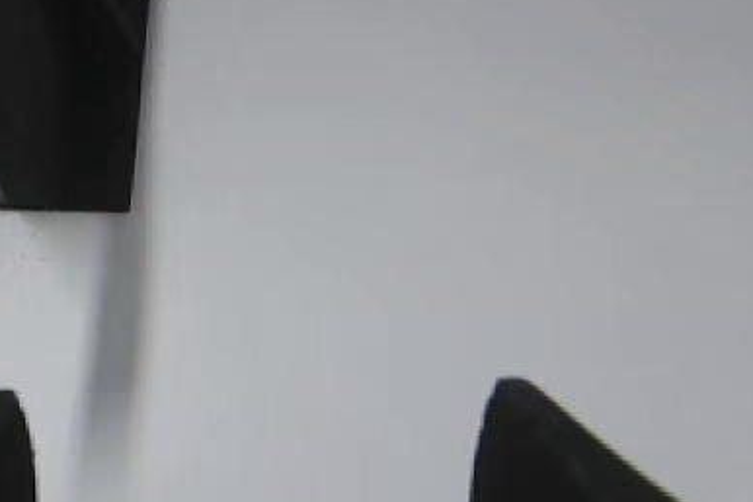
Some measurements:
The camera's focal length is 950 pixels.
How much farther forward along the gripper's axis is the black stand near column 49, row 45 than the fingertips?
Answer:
Approximately 0.277 m.
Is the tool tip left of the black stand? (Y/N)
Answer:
N.
